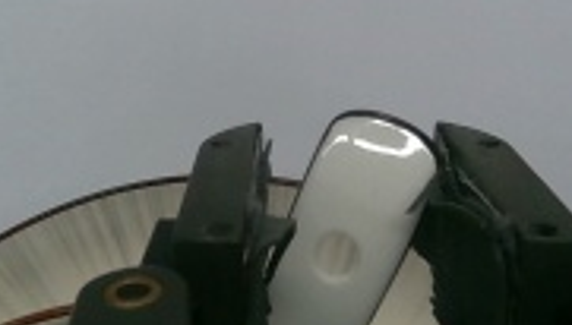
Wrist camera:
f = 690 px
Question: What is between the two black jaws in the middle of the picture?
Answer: a glossy white piece with a rounded end

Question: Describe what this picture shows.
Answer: A black two-fingered gripper is around a glossy white object with a rounded end and a small round mark, with part of a pale, dark-rimmed round item behind it.

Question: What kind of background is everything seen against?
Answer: A plain, light grey surface.

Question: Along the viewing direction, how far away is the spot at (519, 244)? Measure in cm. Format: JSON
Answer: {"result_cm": 7.5}

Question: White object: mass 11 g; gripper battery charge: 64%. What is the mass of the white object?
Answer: 11 g

